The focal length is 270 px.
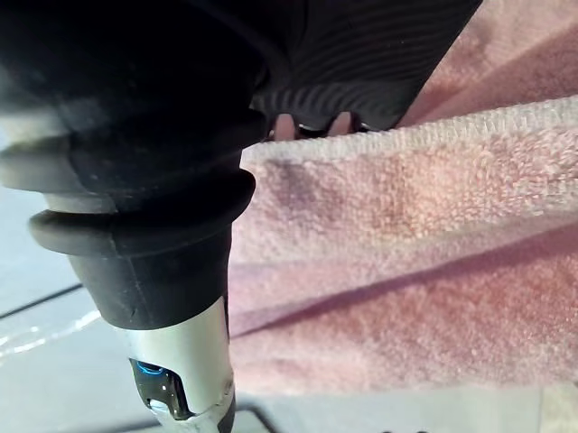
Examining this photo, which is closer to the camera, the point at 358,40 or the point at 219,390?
the point at 358,40

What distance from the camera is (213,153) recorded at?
0.056 metres

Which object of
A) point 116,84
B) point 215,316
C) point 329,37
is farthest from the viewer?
point 215,316

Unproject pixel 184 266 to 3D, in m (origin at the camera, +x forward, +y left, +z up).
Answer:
(0.064, 0.023, -0.009)

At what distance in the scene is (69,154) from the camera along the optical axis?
44 mm

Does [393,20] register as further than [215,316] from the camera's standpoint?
No

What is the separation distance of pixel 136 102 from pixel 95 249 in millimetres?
31

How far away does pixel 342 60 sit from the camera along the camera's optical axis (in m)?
0.067

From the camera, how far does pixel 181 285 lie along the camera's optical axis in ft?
0.217

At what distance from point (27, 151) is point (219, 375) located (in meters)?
0.080

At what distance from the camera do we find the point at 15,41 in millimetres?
35

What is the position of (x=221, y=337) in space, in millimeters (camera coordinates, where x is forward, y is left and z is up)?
(88, 19, -36)

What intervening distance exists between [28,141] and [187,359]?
65 mm

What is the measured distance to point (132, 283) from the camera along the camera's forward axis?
62 mm

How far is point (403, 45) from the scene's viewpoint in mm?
65

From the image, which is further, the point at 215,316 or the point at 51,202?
the point at 215,316

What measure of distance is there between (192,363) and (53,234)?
51 mm

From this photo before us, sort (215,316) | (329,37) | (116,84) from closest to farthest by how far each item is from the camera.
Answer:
(116,84)
(329,37)
(215,316)

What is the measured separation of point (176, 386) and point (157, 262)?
46mm

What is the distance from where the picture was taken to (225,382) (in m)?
0.095

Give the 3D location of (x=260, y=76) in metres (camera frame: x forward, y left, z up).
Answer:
(0.062, 0.005, 0.035)

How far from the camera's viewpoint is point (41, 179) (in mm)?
50
